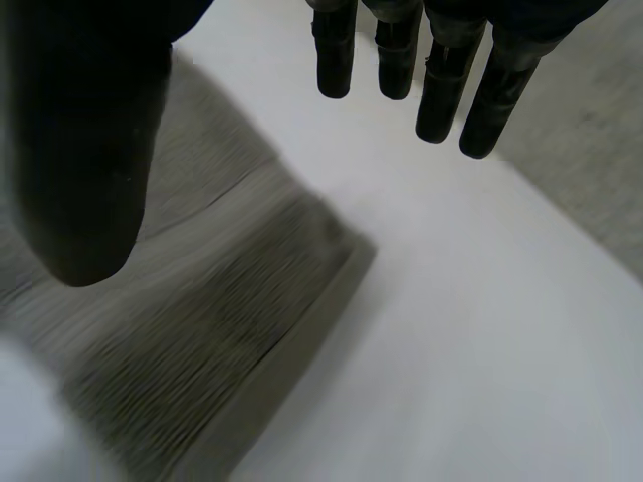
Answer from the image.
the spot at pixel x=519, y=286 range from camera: 37.8 cm
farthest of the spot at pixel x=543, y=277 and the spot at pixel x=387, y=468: The spot at pixel x=543, y=277
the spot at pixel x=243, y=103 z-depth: 36.8 cm
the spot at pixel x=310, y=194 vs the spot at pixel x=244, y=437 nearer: The spot at pixel x=244, y=437
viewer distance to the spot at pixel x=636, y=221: 51.1 cm
